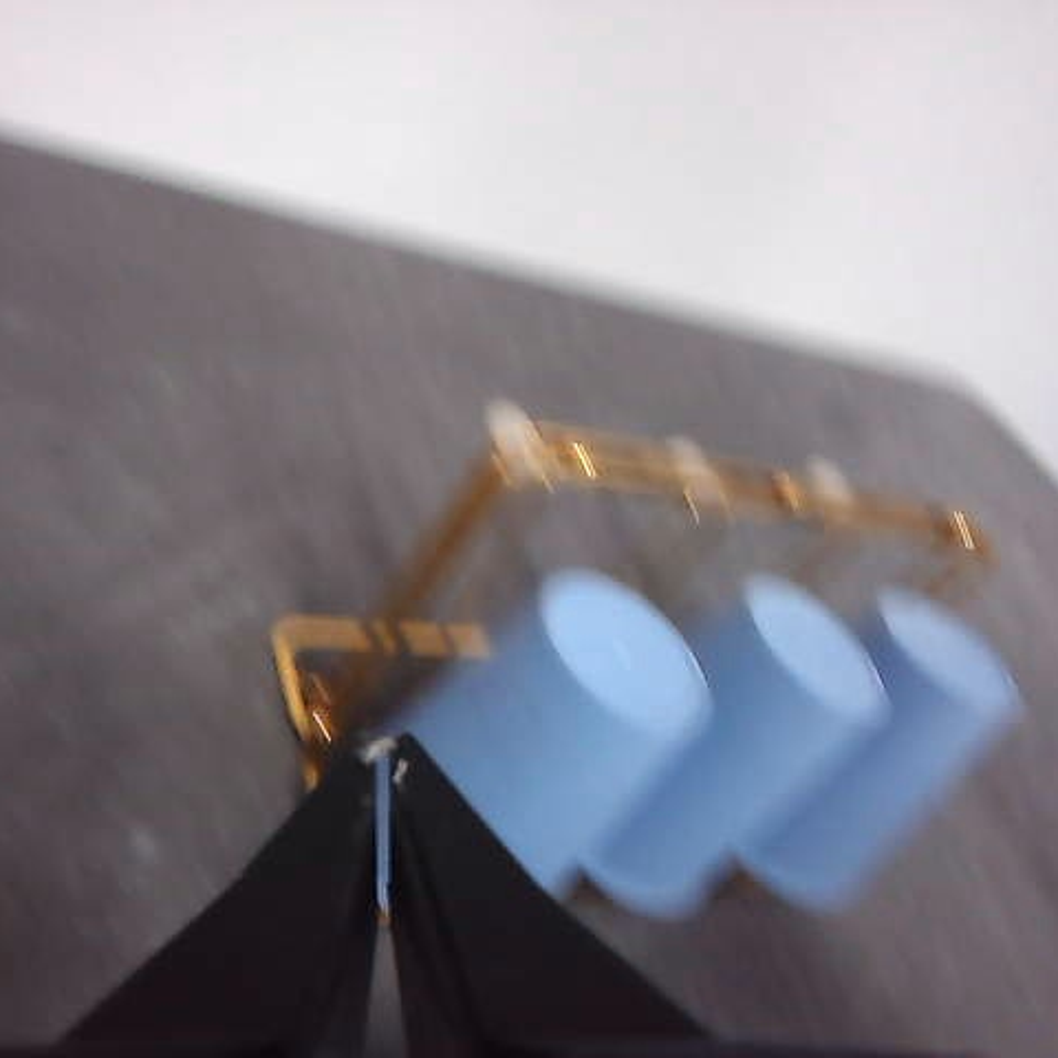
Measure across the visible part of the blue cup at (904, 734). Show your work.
Actual size ~ 12.5 cm
Edges: (812, 906), (963, 625)
Size in pixels = sqrt((963 - 812)**2 + (906 - 625)**2) = 319 px
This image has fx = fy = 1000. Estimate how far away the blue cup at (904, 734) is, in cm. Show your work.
Distance from the camera = focal length * actual size / size in pixels = 1000 * 12.5 / 319 = 39.2 cm
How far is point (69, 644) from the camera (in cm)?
39.4
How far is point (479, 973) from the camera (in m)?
0.074
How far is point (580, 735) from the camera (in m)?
0.274
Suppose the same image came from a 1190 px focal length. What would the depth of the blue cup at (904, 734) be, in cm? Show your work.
Distance from the camera = focal length * actual size / size in pixels = 1190 * 12.5 / 319 = 46.6 cm
